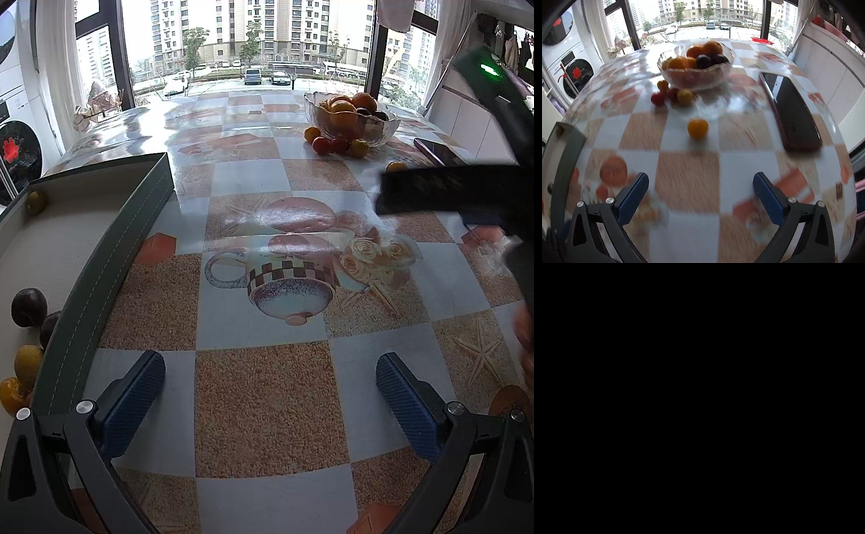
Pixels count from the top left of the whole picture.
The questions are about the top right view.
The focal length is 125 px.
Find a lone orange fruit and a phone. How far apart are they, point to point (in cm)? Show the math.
Lone orange fruit: pixel (697, 129), depth ≈ 12.5 cm
Phone: pixel (791, 113), depth ≈ 14.0 cm
Gap in the image plane ≈ 13.5 cm
Depth gap = 14.0 - 12.5 = 1.5 cm
Straight-line distance = sqrt(gap in the image plane^2 + depth gap^2) = sqrt(13.5^2 + 1.5^2) = 13.6 cm
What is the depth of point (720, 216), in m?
0.096
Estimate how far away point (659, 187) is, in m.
0.114
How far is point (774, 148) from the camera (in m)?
0.126
